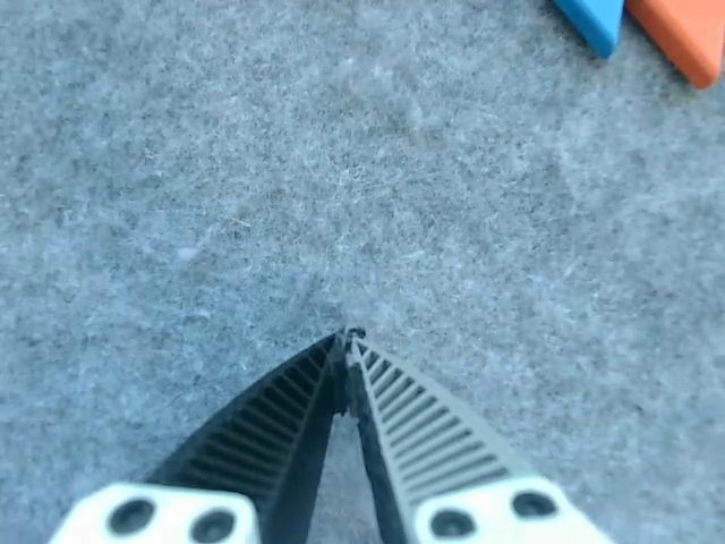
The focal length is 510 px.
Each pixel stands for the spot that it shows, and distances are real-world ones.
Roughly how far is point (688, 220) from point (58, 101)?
0.554ft

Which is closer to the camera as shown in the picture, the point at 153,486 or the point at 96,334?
the point at 153,486

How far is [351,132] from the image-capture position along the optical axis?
13.5 centimetres

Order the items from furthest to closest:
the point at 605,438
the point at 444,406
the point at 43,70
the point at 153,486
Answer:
the point at 43,70, the point at 605,438, the point at 444,406, the point at 153,486

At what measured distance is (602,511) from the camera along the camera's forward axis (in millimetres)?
121

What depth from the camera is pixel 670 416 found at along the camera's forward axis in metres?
0.122

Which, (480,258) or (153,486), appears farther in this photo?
(480,258)

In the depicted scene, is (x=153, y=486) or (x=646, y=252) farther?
(x=646, y=252)

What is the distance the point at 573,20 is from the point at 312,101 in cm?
6.9

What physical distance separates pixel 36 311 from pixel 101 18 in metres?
0.083

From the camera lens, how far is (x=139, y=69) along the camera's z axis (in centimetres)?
14.1

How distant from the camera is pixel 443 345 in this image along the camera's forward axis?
12.8 centimetres

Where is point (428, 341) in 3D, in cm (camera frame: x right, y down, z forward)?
(1.7, 1.7, 12.8)

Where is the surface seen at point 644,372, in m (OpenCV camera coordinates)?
(0.068, 0.024, 0.123)

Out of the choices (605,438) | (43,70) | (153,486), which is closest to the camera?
(153,486)

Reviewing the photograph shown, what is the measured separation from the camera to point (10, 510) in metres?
0.135

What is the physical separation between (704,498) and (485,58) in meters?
0.119

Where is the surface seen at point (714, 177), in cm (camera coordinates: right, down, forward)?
(8.6, -2.3, 12.6)

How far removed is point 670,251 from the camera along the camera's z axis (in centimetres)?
12.5

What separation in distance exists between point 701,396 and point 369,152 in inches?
3.93

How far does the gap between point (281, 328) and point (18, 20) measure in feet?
0.385

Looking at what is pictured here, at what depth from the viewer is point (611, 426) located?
123 mm

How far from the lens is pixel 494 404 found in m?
0.125
